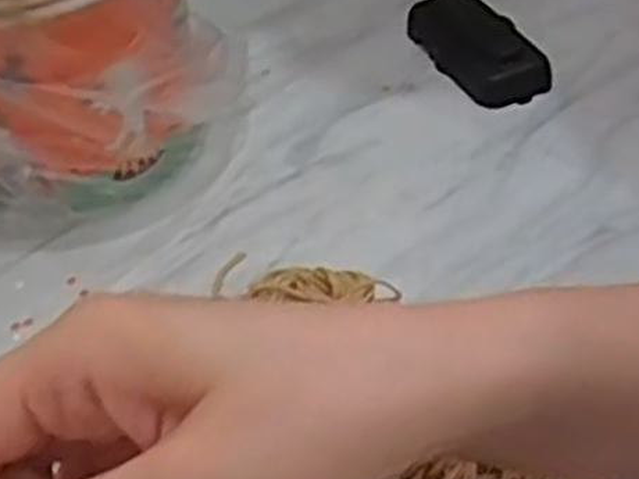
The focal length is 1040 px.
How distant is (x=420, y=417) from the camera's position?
24.7 centimetres

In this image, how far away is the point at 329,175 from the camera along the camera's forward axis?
58.1cm

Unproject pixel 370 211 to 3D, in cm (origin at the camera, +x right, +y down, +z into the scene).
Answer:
(2.8, -1.5, 56.4)

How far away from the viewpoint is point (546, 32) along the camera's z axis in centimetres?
65.0

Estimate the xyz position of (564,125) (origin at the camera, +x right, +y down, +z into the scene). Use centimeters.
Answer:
(14.2, -6.6, 59.4)

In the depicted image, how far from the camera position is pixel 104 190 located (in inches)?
22.49

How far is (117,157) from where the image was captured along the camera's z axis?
0.566 meters

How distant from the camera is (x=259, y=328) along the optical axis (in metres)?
0.246

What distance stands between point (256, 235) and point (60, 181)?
10.6 cm

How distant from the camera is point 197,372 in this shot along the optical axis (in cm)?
23.6

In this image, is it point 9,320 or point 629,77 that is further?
point 629,77

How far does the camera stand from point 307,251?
551 millimetres

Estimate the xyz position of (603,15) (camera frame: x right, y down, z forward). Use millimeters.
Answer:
(185, -146, 669)

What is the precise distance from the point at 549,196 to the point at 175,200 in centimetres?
20.9

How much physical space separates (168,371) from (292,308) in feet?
0.118

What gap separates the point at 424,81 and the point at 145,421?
0.428 m

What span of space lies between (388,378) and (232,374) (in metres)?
0.036

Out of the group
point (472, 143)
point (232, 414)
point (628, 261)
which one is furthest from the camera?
point (472, 143)

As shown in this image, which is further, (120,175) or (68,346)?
(120,175)

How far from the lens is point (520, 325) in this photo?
27.3cm

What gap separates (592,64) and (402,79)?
0.118 m

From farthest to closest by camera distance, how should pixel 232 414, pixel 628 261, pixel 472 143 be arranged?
pixel 472 143 → pixel 628 261 → pixel 232 414

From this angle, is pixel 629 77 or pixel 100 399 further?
pixel 629 77
